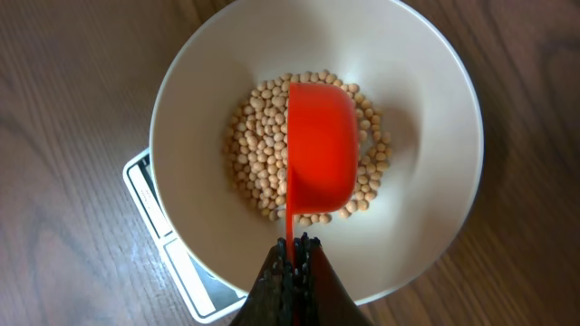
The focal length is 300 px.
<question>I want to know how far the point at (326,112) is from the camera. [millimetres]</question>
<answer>109 mm</answer>
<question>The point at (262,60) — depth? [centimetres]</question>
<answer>19.2 cm</answer>
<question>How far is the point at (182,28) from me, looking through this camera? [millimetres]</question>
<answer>265 mm</answer>
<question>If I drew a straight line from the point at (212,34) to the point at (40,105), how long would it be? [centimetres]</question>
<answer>23.4 cm</answer>
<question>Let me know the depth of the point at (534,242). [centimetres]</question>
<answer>22.1 cm</answer>
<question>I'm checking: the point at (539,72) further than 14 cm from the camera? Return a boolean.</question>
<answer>true</answer>
